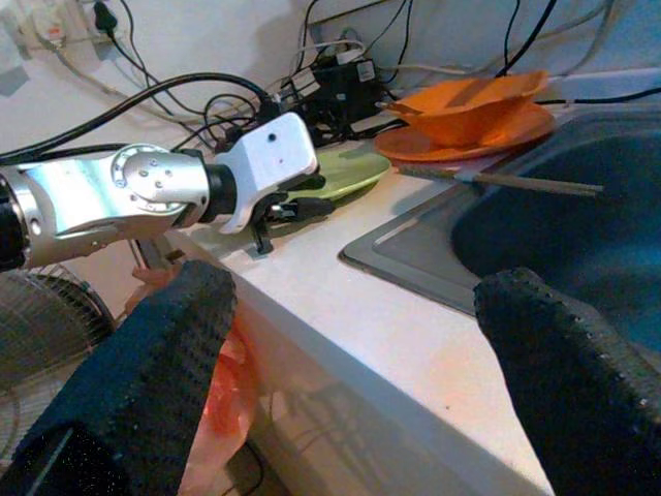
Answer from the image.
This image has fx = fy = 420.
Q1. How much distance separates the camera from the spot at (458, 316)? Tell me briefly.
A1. Somewhere near 24.6cm.

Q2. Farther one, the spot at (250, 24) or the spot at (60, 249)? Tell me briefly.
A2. The spot at (250, 24), I'd say.

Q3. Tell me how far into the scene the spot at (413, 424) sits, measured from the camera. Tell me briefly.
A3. Roughly 21.3cm.

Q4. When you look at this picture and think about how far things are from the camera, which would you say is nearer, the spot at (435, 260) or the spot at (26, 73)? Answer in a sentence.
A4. The spot at (435, 260) is closer.

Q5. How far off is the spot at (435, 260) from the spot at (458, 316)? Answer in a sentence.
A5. I get 6.5cm.

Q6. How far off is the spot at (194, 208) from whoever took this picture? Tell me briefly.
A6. 30.5cm, roughly.

